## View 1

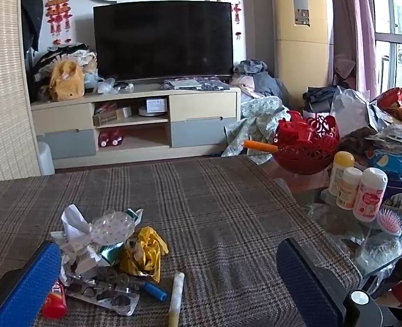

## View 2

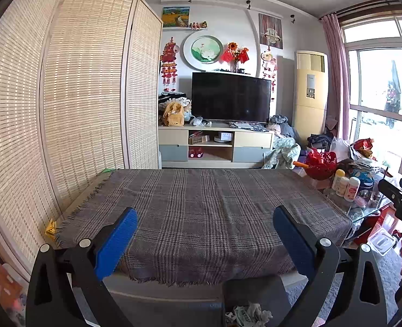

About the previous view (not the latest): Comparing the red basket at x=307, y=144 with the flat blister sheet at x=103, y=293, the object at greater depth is the red basket.
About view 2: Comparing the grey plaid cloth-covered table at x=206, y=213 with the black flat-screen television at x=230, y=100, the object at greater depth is the black flat-screen television.
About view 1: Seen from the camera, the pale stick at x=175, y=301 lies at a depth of 0.31m.
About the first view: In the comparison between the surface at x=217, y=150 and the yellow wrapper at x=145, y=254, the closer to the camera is the yellow wrapper at x=145, y=254.
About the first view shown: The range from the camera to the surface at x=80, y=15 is 1.73m.
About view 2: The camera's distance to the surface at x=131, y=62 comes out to 0.77m.
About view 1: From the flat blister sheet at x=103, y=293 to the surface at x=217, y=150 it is 1.58m.
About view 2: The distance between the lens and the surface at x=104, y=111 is 0.72m.
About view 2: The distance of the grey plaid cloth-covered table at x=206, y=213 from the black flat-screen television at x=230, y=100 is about 1.84m.
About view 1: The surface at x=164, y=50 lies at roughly 1.88m from the camera.
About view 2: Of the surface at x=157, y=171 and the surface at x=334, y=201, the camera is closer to the surface at x=334, y=201.
